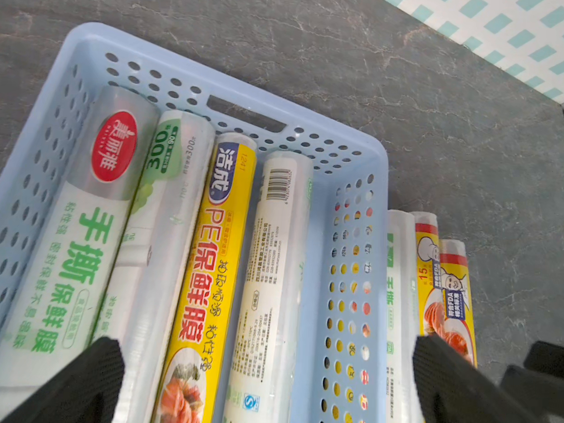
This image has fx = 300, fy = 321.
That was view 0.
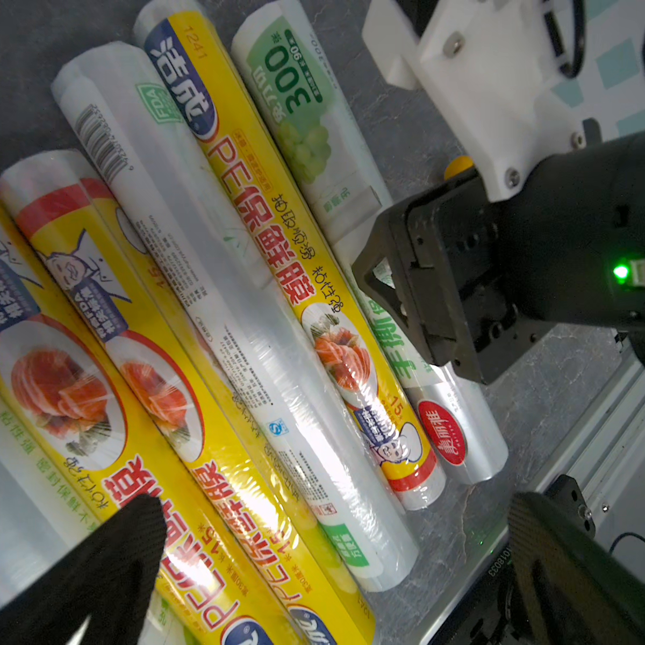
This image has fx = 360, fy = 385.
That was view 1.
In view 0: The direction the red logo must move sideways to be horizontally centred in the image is right.
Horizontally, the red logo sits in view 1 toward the right.
